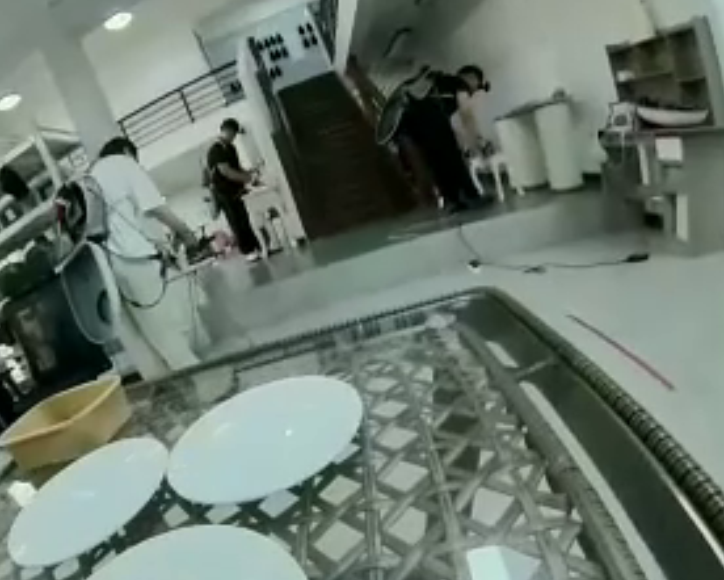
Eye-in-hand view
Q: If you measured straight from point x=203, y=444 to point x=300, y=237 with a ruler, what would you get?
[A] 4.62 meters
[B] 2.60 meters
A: [A] 4.62 meters
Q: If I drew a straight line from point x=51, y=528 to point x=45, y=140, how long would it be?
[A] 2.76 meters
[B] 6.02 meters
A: [A] 2.76 meters
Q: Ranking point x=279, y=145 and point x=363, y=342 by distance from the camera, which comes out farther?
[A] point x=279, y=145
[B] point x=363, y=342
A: [A] point x=279, y=145
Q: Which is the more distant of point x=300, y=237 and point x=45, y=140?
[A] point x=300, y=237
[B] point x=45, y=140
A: [A] point x=300, y=237
